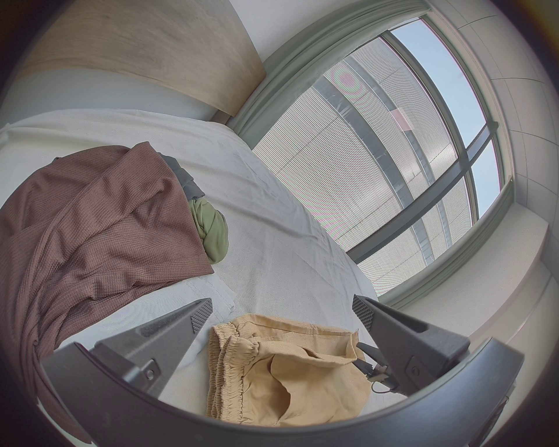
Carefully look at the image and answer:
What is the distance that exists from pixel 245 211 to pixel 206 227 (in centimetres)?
20.5

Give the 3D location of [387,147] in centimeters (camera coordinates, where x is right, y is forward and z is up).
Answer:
(88.8, 99.3, 62.4)

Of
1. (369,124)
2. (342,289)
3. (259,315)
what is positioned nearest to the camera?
(259,315)

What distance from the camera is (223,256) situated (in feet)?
0.864

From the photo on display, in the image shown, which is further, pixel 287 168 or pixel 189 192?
pixel 287 168

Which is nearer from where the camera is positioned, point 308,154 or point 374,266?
point 308,154

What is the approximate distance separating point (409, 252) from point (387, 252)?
0.281 meters

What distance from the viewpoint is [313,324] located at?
330mm

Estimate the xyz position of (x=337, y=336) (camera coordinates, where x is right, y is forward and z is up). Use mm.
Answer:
(163, 349, -318)

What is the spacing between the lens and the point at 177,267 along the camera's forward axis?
6.48 inches

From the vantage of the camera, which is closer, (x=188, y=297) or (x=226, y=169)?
(x=188, y=297)

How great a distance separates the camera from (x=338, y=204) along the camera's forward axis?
122.3cm

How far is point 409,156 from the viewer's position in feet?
3.054

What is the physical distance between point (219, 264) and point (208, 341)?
0.448 ft

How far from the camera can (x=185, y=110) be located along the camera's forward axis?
1.786 feet

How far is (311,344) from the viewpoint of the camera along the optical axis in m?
0.283

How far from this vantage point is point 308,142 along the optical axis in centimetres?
104.6

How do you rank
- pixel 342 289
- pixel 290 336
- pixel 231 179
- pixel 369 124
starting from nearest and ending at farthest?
1. pixel 290 336
2. pixel 231 179
3. pixel 342 289
4. pixel 369 124

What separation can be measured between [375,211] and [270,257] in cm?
122.8

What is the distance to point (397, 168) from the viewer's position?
1037mm

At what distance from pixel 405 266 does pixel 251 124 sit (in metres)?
2.009

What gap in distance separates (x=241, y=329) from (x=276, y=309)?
0.135 meters

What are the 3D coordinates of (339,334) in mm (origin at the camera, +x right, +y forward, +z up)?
(169, 354, -315)
